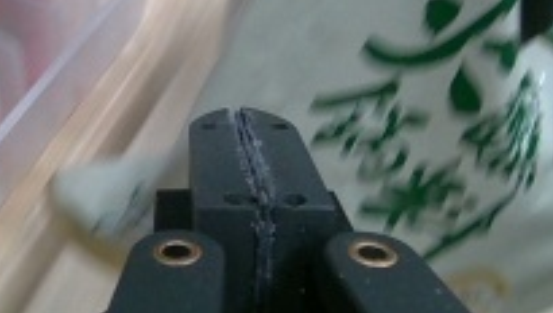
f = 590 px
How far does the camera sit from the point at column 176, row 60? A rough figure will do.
It's about 0.28 m away.
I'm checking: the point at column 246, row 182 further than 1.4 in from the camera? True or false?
True.
